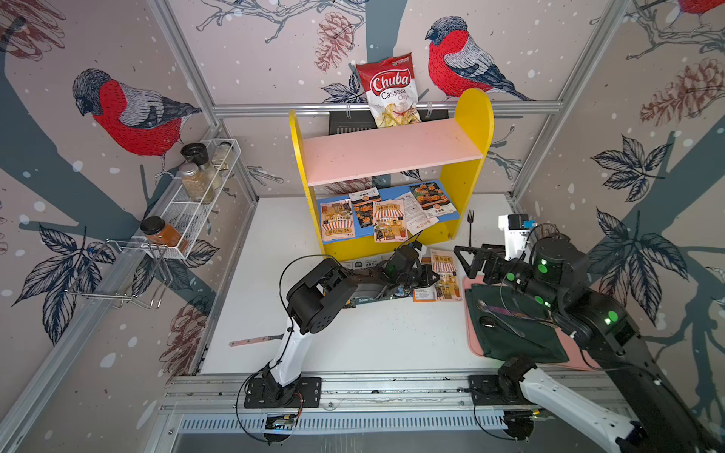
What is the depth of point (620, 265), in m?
0.763
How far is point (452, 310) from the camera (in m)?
0.902
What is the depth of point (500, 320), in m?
0.865
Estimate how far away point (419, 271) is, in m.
0.763
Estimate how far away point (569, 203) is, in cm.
94.0
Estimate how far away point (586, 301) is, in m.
0.438
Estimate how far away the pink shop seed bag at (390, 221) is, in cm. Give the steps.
Edges: (374, 223), (405, 219)
True size ≈ 11.2 cm
Size in pixels = sqrt((405 - 374)^2 + (223 - 219)^2) = 31 px
Focal length ≈ 270 px
Depth = focal length * true size / size in pixels = 270 * 11.2 / 31 = 97.5 cm
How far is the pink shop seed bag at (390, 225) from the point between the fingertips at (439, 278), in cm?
23.8
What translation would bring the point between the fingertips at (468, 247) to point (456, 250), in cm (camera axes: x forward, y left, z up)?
-3.5, 3.9, -0.3
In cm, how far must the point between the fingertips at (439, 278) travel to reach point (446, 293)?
5.6
